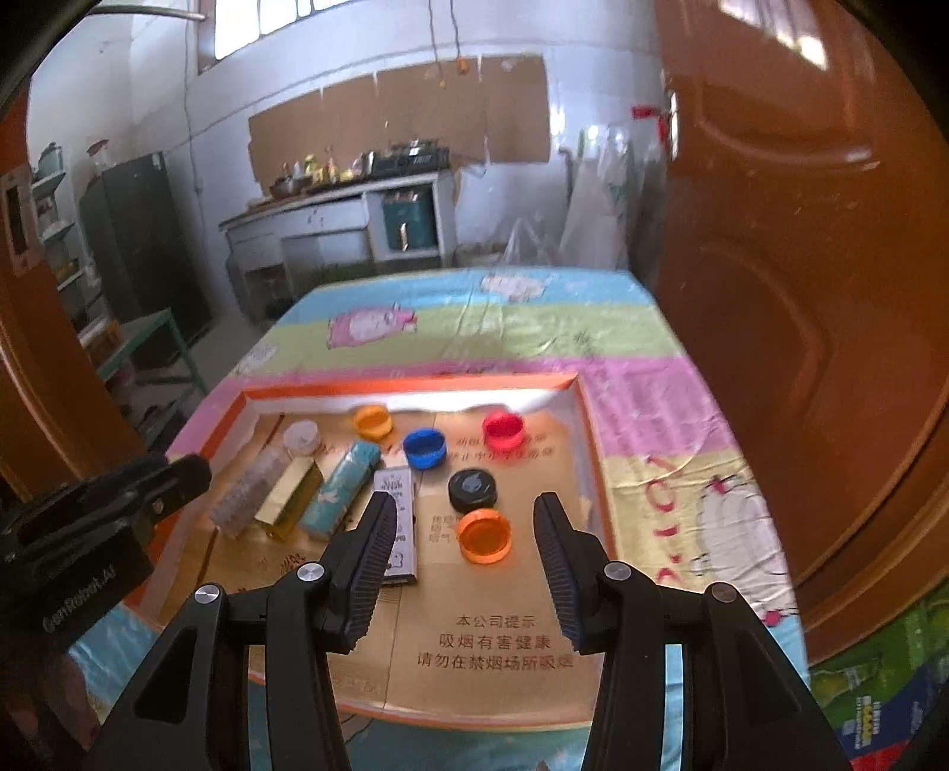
Looking through the camera, the orange cap @ (482,531) is about 0.20 m away.
The red cap @ (502,426) is approximately 0.03 m in width.
The estimated width of the orange cap @ (482,531) is 0.03 m.
The z-distance from the camera to the red cap @ (502,426) is 0.26 m.
Straight-line distance, the red cap @ (502,426) to the orange cap @ (482,531): 0.09 m.
